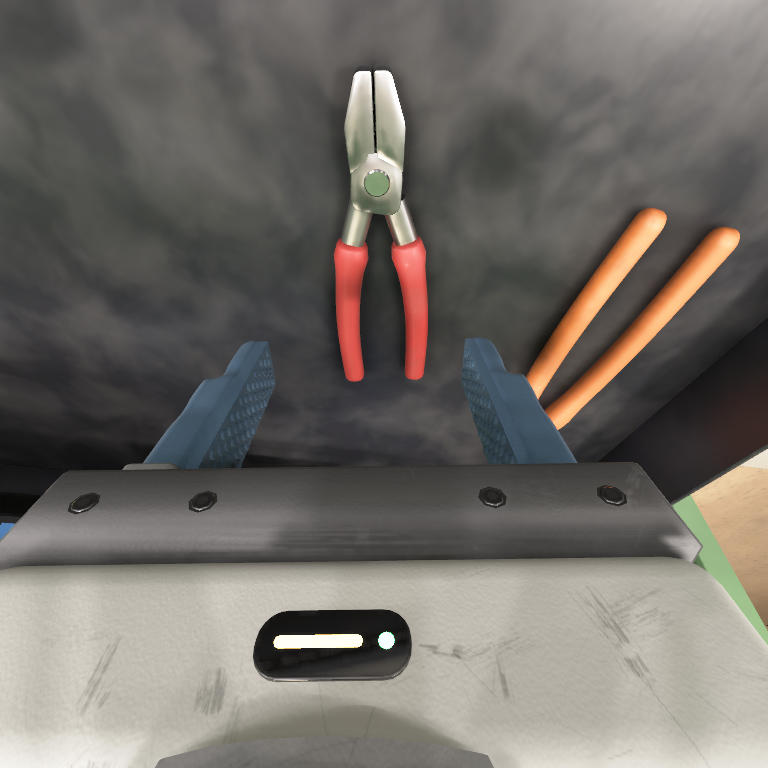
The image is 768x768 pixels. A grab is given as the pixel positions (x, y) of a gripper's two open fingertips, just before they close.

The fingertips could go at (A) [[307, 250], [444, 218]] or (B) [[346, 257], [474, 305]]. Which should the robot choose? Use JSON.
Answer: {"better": "A", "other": "finger_hits_object"}

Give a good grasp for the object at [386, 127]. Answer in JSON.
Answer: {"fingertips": [[314, 264], [446, 258]]}

